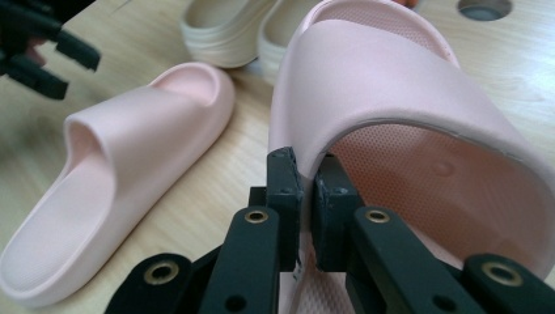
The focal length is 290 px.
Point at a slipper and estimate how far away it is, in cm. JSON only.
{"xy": [139, 136], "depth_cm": 22.4}
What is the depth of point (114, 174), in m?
0.22
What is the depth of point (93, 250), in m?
0.23
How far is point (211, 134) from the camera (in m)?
0.27
